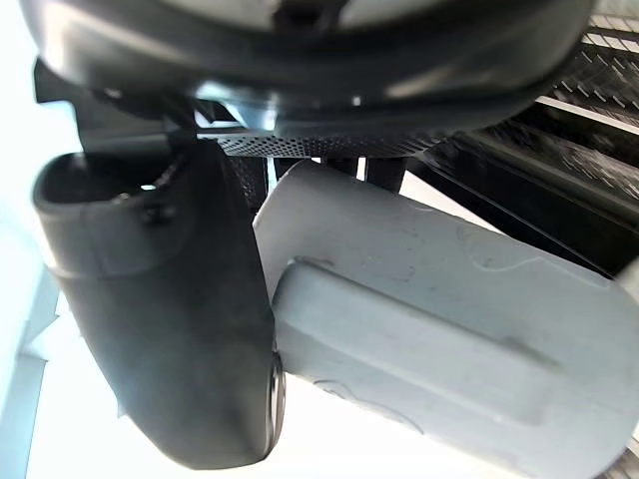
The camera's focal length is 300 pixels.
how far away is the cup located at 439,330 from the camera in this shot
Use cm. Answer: Close to 7.5 cm.
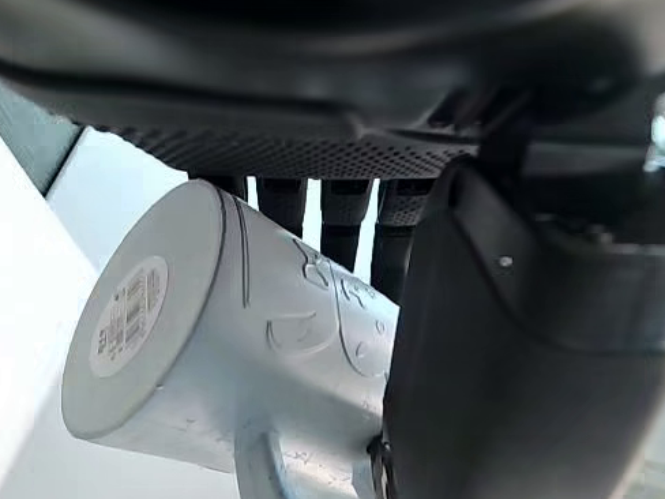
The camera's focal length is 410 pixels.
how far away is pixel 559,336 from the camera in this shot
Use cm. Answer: Close to 4.6 cm.
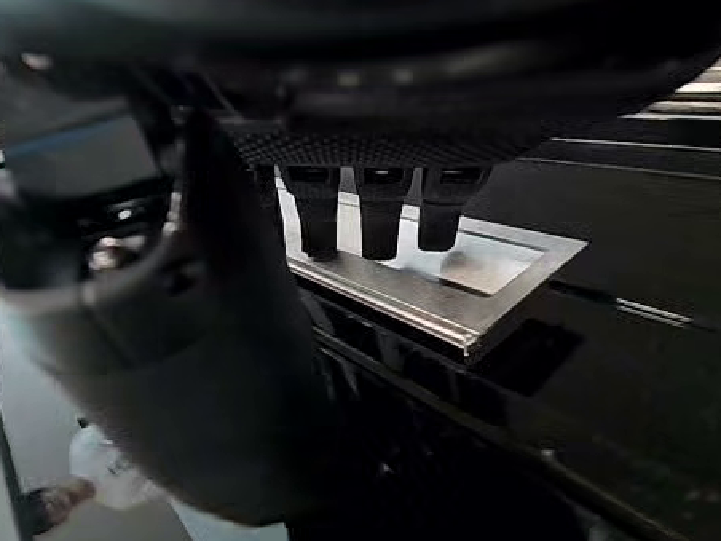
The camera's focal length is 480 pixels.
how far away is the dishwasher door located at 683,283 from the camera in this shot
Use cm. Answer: Close to 11.7 cm.
